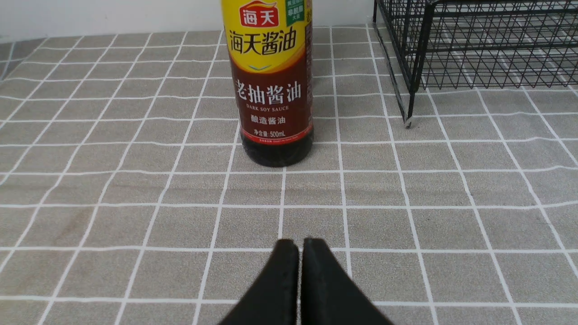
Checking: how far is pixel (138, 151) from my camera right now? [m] 0.369 m
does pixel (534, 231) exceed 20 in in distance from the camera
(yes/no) No
